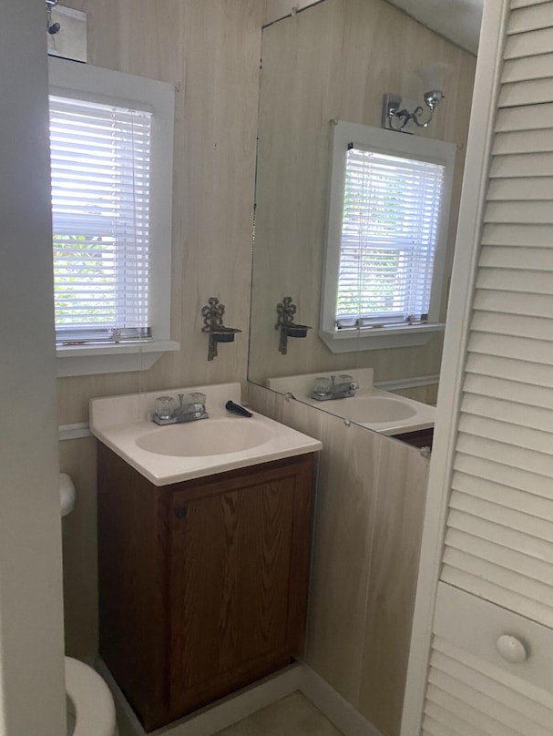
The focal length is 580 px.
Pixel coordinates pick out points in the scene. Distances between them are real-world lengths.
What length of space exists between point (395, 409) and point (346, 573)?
54cm

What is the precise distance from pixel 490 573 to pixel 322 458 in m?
0.84

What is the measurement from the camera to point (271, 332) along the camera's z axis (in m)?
2.23

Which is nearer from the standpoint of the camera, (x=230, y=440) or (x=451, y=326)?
(x=451, y=326)

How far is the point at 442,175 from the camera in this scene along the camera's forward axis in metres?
1.69

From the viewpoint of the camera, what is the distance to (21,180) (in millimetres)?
332

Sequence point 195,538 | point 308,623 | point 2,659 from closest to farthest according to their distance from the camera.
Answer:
point 2,659 → point 195,538 → point 308,623

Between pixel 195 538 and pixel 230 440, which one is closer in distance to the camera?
pixel 195 538

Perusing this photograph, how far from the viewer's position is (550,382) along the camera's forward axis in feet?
3.31

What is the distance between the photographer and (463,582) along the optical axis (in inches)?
46.4

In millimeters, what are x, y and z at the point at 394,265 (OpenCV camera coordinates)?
(392, -342, 1948)

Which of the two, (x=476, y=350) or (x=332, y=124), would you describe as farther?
(x=332, y=124)

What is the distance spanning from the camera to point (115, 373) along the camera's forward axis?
1.92 m

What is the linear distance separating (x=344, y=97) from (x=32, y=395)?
6.32 ft

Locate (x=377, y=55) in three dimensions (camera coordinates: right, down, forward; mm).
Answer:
(324, -1004, 1879)

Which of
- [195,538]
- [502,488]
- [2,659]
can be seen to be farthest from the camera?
[195,538]

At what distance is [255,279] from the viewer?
7.25 feet

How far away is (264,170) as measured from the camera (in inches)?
84.6

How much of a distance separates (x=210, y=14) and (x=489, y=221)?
137 centimetres

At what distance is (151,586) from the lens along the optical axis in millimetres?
1628

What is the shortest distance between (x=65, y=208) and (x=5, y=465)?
155cm

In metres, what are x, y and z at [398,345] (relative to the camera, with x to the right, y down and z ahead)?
(0.39, -0.07, 1.87)

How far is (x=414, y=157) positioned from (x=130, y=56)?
921 mm
